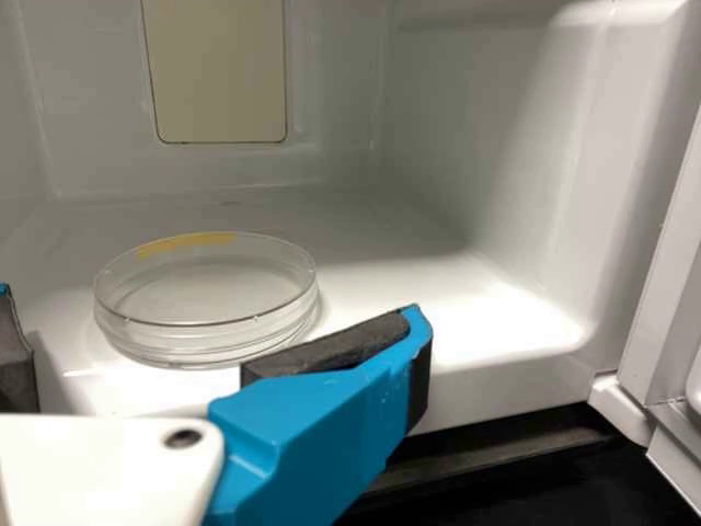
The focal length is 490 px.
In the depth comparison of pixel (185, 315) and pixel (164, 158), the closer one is pixel (185, 315).
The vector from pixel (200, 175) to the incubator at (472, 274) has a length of 10.4 in.
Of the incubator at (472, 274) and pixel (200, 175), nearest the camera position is the incubator at (472, 274).
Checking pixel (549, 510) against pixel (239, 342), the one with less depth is pixel (239, 342).
